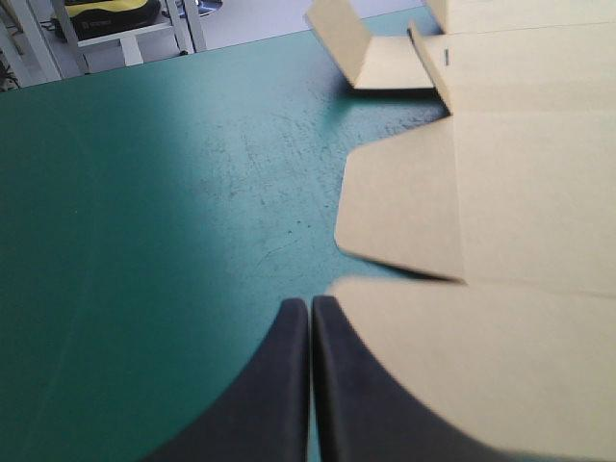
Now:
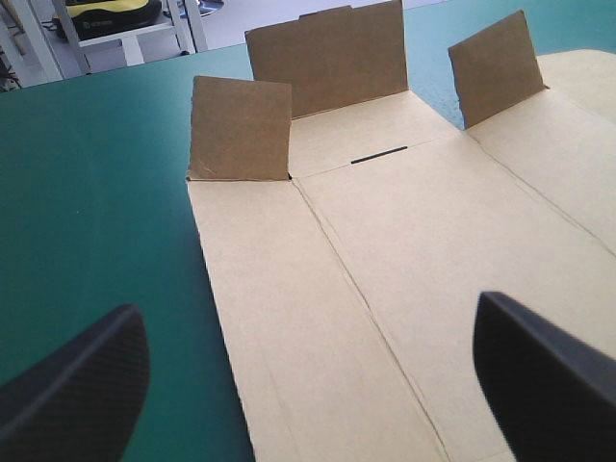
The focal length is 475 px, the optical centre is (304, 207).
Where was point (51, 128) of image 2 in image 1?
[52, 128]
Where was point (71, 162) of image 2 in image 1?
[72, 161]
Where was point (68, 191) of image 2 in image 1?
[70, 190]
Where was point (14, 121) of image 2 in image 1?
[15, 121]
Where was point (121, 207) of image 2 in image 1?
[123, 206]
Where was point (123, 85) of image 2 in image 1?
[124, 84]
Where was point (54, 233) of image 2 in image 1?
[55, 232]
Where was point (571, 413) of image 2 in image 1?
on the gripper
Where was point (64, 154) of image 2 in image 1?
[65, 153]
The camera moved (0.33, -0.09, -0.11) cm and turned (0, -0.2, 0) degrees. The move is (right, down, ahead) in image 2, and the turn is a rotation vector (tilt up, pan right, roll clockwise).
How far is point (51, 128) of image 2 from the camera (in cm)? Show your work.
Match in image 1: (52, 128)
Lens distortion: small
Without the rotation = (52, 128) rotated by (0, 0.2, 0) degrees = (54, 128)
Shift in x = 54 - 51 = 3 px, too small to triangulate
Depth ≈ 58.0 cm
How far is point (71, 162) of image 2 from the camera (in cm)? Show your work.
Match in image 1: (72, 161)
Lens distortion: small
Without the rotation = (72, 161) rotated by (0, 0.2, 0) degrees = (74, 161)
Shift in x = 74 - 71 = 3 px, too small to triangulate
Depth ≈ 51.3 cm
